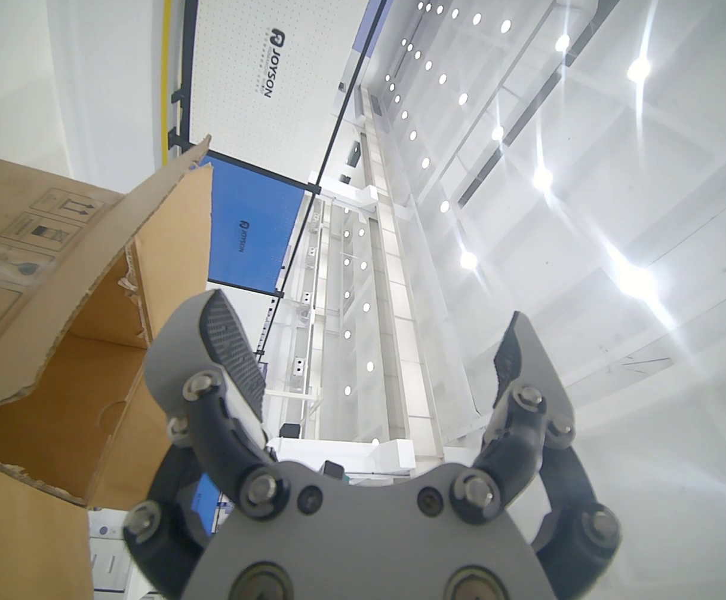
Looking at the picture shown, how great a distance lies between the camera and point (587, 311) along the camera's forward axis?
353.5 centimetres

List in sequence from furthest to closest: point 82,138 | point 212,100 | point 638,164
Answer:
point 638,164 > point 212,100 > point 82,138

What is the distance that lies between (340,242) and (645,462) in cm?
784.8

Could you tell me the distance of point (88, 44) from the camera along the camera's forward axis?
1.051 metres

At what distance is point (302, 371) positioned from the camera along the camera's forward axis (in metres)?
7.022

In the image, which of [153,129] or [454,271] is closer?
[153,129]

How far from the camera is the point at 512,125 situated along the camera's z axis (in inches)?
181.13

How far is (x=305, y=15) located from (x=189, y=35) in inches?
29.46

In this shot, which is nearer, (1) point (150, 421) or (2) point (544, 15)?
(1) point (150, 421)

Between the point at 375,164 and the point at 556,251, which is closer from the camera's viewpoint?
the point at 556,251

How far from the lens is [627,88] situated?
308.7 centimetres

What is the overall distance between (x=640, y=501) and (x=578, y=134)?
4557 millimetres

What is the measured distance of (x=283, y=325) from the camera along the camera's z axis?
7.369m

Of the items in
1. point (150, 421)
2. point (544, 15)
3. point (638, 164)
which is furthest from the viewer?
point (544, 15)

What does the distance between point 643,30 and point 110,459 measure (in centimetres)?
562.3

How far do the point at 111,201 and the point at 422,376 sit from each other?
5.501 meters

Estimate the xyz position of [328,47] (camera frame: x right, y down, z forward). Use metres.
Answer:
(-0.230, -1.641, 1.785)

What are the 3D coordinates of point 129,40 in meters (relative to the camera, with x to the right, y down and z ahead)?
(-1.166, -1.288, 1.303)

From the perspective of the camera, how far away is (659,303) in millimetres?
2849

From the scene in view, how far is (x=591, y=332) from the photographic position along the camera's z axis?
346.7 cm

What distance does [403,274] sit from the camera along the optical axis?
6421mm

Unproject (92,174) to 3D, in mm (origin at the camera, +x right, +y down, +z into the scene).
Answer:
(-1375, -634, 1388)

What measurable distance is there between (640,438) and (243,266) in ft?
15.080
